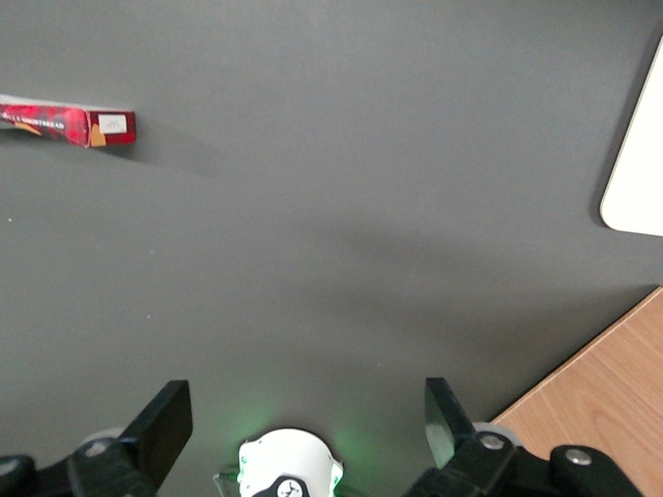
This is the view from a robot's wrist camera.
Operator: The point at (444, 331) closer than the point at (276, 98)? True or false?
Robot: False.
Operator: Checking: how far is the point at (354, 21) from my camera right now in cm? Round it.
Robot: Its depth is about 48 centimetres.
Operator: Say whether the point at (241, 470) sits closer to the lens than the point at (587, 444) does. True or false?
Robot: False.
